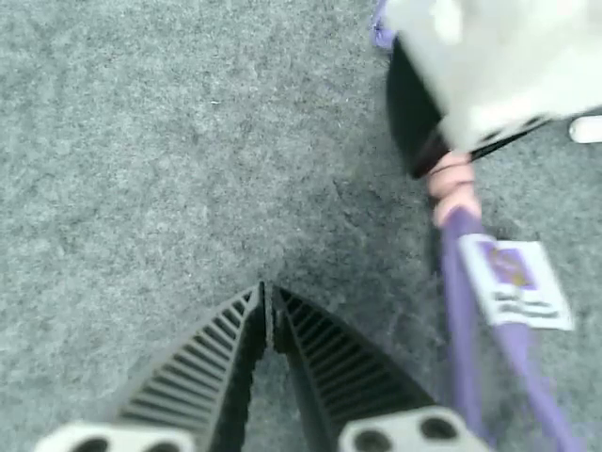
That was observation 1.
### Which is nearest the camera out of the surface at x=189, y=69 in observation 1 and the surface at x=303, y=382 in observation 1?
The surface at x=303, y=382 in observation 1

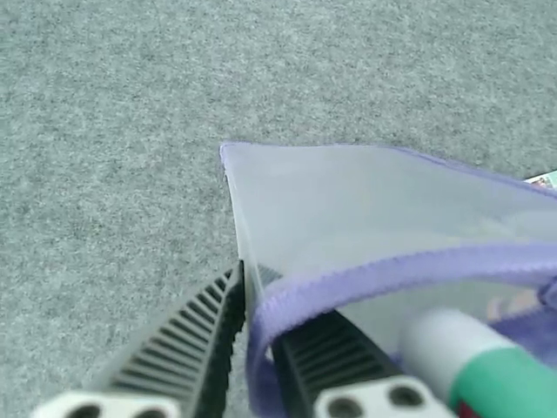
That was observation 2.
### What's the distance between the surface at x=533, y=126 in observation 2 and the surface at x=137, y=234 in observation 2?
31.6 centimetres

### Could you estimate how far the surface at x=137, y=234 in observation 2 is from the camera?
27.2 centimetres

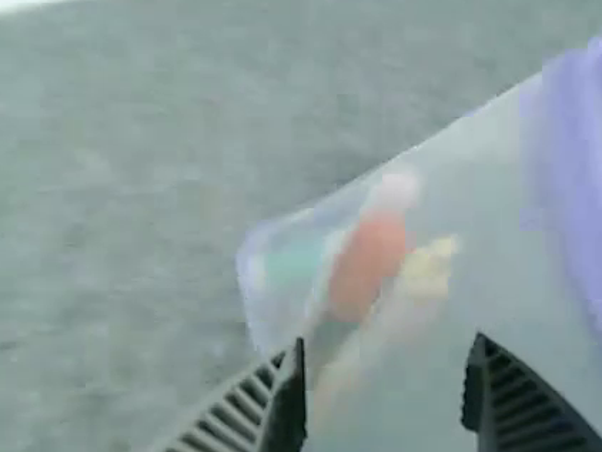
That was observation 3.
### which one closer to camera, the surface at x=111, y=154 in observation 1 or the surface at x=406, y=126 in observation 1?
The surface at x=406, y=126 in observation 1

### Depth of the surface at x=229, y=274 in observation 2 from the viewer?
13.3 centimetres

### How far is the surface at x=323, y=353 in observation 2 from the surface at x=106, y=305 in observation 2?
20.8 centimetres

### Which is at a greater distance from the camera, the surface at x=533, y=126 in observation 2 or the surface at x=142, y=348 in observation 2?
The surface at x=533, y=126 in observation 2

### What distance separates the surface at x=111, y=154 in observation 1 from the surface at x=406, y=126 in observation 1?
11.3 centimetres

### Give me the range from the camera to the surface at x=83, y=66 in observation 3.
39.8 centimetres

